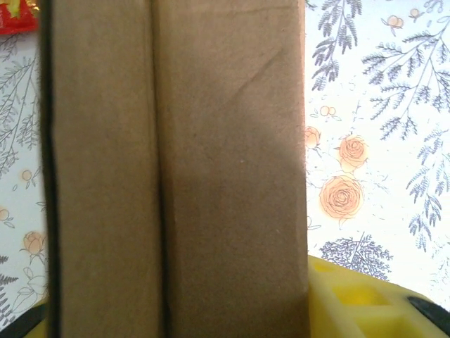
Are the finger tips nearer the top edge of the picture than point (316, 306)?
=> Yes.
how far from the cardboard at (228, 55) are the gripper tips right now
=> Estimated at 0.068 meters.
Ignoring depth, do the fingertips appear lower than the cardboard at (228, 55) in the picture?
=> Yes.
